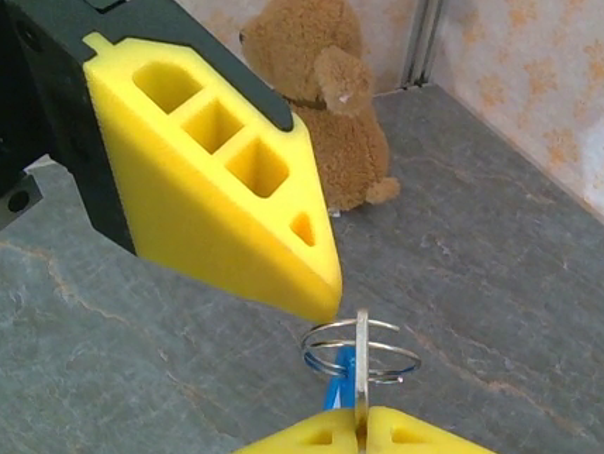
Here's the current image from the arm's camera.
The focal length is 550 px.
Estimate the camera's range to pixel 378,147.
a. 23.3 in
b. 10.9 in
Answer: a. 23.3 in
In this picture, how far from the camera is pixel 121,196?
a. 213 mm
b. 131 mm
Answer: b. 131 mm
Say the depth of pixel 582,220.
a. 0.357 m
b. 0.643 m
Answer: b. 0.643 m
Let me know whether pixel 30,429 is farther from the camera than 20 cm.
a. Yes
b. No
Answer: a. Yes
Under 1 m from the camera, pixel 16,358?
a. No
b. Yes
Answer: b. Yes
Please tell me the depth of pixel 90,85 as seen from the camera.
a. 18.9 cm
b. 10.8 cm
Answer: b. 10.8 cm
